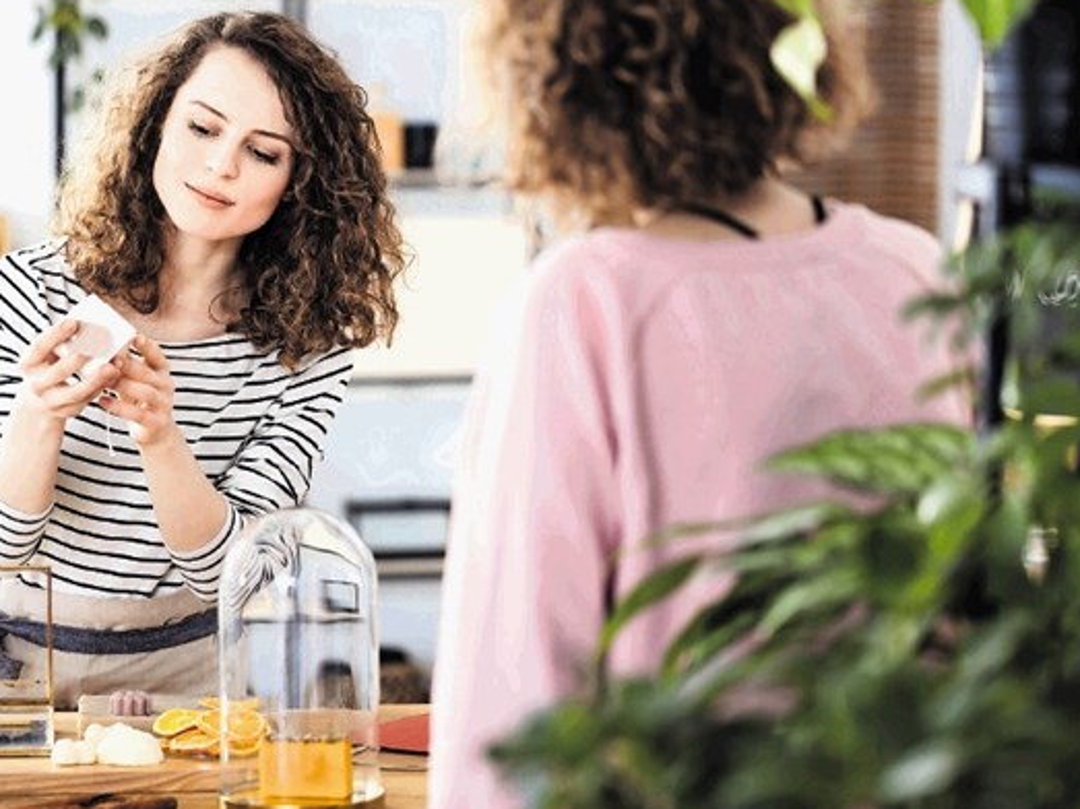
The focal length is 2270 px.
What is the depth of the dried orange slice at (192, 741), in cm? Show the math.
Opposite edges: (164, 741), (220, 743)
True span ~ 5.8 cm
Apparent span = sqrt((220 - 164)**2 + (743 - 741)**2) = 56 px
Distance from the camera = focal length * true span / apparent span = 2270 * 5.8 / 56 = 235.1 cm
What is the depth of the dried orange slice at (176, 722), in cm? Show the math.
Opposite edges: (152, 731), (200, 711)
True span ~ 5.5 cm
Apparent span = sqrt((200 - 152)**2 + (731 - 711)**2) = 52 px
Distance from the camera = focal length * true span / apparent span = 2270 * 5.5 / 52 = 240.1 cm
